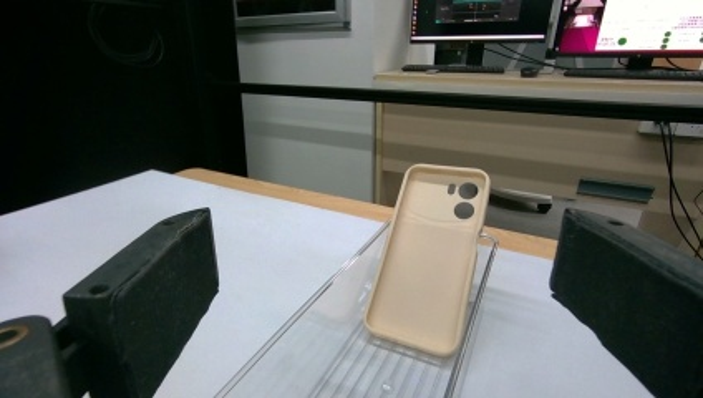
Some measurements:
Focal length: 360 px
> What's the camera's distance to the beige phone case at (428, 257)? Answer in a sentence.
Its depth is about 315 millimeters.
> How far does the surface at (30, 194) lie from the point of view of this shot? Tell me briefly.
Looks like 1194 millimeters.
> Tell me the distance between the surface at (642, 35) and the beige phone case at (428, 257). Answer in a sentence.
It's about 1551 millimeters.
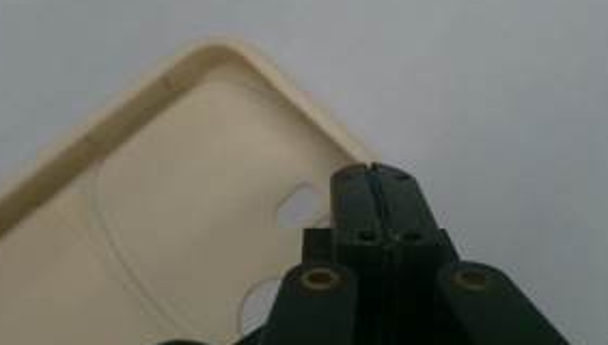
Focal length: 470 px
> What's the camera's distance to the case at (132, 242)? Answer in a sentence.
Its depth is about 109 millimeters.
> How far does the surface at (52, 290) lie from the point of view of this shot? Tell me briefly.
Looks like 106 millimeters.
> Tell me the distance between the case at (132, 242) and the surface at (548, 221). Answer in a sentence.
It's about 103 millimeters.
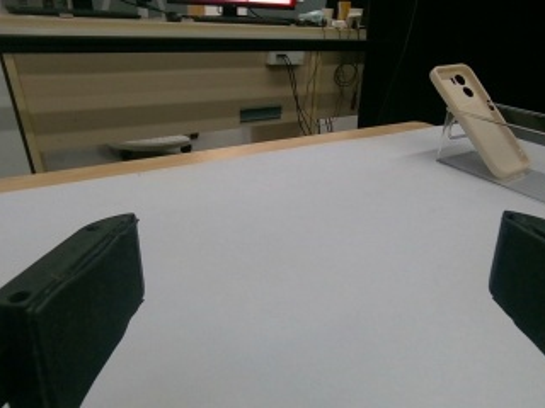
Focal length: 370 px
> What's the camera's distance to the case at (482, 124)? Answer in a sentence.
Its depth is about 459 millimeters.
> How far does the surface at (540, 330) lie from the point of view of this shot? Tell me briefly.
Looks like 79 millimeters.
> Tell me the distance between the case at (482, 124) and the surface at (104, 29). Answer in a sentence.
It's about 1180 millimeters.
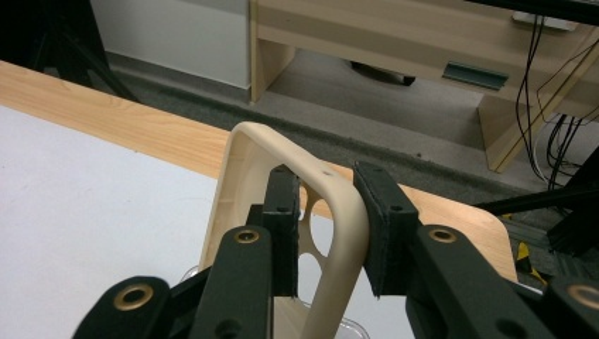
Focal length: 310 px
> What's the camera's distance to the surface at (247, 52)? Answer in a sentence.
Its depth is about 1358 millimeters.
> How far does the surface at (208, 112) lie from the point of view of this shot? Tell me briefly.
Looks like 1459 millimeters.
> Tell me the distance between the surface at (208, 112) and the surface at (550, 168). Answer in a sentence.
It's about 1583 millimeters.
